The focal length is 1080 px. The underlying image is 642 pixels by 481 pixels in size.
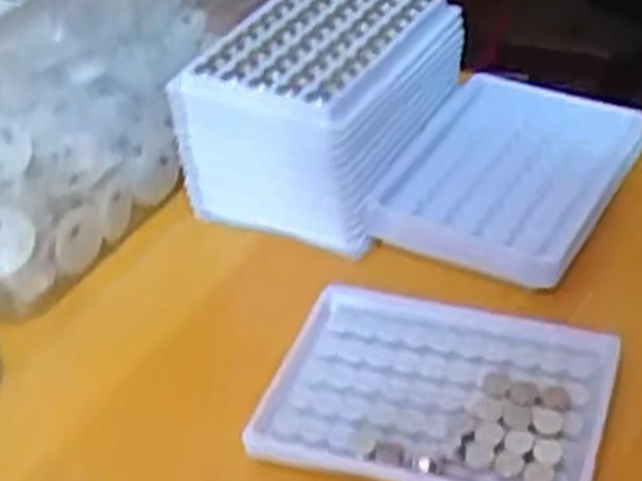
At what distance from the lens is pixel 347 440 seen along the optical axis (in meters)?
0.407

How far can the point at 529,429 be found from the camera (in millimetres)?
401

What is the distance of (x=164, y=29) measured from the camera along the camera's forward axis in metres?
0.616

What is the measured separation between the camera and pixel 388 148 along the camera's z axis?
1.649ft

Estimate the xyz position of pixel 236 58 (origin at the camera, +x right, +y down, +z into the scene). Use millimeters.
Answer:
(-38, -82, 489)

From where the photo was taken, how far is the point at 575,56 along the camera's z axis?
1403mm

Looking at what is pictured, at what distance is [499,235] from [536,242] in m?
0.017

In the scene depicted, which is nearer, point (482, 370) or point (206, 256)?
point (482, 370)

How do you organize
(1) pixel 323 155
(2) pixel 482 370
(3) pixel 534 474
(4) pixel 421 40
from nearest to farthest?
(3) pixel 534 474 → (2) pixel 482 370 → (1) pixel 323 155 → (4) pixel 421 40

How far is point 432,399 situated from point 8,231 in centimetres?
19.4

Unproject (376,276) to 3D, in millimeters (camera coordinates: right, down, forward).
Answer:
(26, 17, 514)

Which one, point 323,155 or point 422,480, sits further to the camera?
point 323,155

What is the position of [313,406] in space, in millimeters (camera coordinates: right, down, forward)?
(-3, 65, 422)

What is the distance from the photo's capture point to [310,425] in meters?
0.413

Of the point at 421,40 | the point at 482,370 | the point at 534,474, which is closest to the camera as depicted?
the point at 534,474

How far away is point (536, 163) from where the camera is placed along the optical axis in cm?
52.2

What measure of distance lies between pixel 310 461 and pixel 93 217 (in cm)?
16.8

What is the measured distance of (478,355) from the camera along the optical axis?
435mm

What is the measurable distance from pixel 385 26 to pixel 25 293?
0.673 feet

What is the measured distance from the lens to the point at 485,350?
0.437 metres

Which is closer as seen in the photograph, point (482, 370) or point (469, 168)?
point (482, 370)

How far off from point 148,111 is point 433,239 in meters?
0.170

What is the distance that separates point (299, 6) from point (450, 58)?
7.8cm
